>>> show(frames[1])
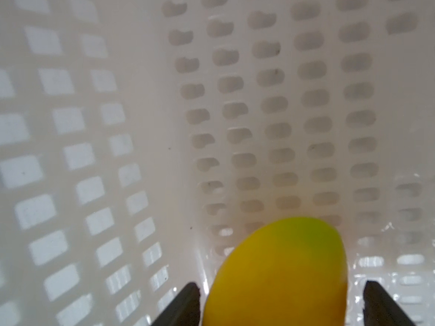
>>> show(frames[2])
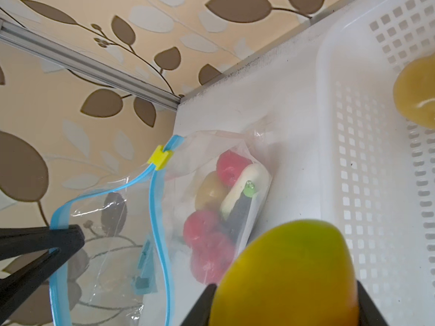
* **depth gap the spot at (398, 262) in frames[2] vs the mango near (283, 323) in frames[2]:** 126mm
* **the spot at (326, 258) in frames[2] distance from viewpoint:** 73mm
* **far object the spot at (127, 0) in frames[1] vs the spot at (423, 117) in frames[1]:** The spot at (127, 0) in frames[1]
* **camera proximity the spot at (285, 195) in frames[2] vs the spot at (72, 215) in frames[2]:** The spot at (72, 215) in frames[2]
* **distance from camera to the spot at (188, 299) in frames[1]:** 88mm
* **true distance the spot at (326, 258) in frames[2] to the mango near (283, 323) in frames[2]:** 21mm
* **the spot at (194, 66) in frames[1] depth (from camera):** 102mm
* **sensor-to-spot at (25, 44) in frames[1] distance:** 80mm
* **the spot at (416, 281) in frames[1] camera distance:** 92mm
